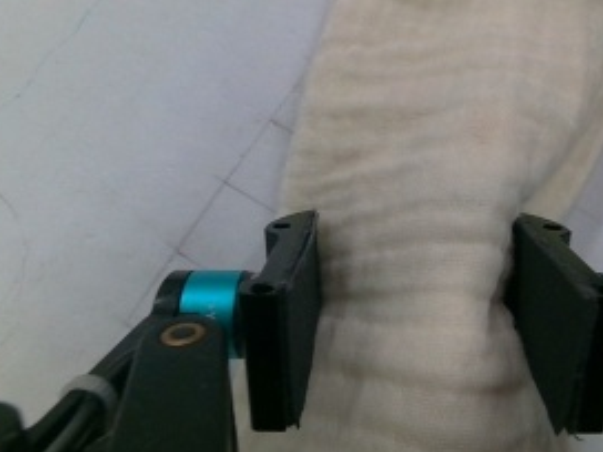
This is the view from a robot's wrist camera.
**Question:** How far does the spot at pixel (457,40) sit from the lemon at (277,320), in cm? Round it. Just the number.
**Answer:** no lemon visible

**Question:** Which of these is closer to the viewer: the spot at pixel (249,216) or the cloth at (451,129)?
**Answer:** cloth at (451,129)

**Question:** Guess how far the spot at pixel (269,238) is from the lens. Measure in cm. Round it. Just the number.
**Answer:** 9

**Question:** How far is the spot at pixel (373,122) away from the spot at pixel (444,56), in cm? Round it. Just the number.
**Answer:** 2

